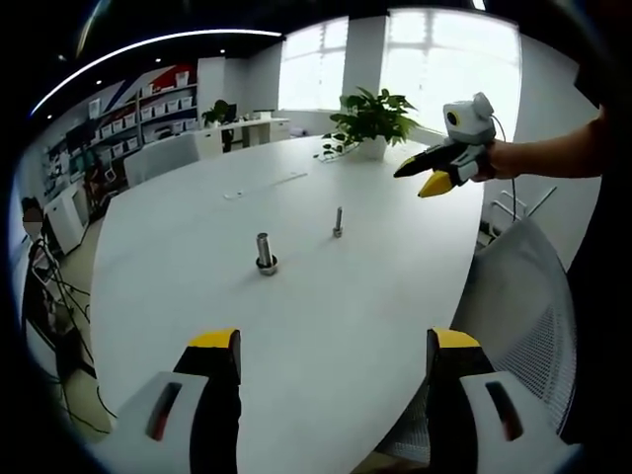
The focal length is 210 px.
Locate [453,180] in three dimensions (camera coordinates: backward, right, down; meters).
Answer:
(-0.235, 0.169, -0.082)

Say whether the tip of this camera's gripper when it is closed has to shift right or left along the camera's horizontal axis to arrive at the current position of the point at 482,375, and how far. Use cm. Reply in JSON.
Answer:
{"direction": "right", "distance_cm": 5.9}

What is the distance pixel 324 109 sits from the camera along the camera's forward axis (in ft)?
9.761

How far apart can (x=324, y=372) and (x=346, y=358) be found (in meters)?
0.031

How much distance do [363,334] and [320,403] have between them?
4.11 inches

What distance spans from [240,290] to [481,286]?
0.417m

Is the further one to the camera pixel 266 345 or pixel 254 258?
pixel 254 258

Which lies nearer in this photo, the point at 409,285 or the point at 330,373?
the point at 330,373

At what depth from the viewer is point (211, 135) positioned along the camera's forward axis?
2.118 meters

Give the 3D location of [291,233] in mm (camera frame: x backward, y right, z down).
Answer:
(-410, -71, -16)

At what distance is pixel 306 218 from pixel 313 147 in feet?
2.557

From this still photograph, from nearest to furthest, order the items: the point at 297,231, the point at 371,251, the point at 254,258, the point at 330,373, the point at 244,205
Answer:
the point at 330,373, the point at 254,258, the point at 371,251, the point at 297,231, the point at 244,205

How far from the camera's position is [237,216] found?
45.2 cm

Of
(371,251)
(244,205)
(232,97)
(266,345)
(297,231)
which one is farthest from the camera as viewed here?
(232,97)

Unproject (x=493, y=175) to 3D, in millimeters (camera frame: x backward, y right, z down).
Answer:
(-244, 264, -106)

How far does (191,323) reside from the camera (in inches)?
8.94

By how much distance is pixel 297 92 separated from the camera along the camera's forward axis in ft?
10.156

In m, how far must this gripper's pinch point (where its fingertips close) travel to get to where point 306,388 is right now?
0.123

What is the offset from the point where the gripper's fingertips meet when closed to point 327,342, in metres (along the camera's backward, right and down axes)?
(-0.118, -0.004, 0.063)

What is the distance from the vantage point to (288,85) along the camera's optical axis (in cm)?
312.4

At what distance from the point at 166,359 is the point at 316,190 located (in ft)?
1.778

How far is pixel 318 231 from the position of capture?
42.0 centimetres

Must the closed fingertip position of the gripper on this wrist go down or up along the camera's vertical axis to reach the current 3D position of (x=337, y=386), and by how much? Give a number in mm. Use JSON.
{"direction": "down", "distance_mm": 99}

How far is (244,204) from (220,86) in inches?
196.89

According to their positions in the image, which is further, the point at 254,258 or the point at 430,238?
the point at 430,238

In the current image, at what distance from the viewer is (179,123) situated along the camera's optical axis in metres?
3.049

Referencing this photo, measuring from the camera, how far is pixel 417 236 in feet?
1.410
